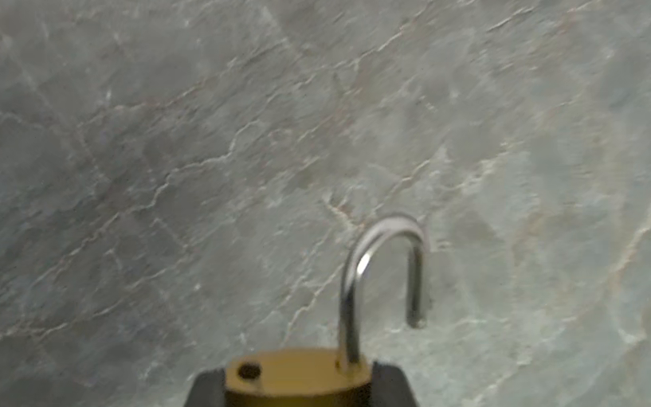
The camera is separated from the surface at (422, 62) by 203mm.
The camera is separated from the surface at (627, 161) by 231mm.
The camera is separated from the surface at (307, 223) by 183mm.
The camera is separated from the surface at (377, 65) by 196mm.
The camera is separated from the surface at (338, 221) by 187mm.
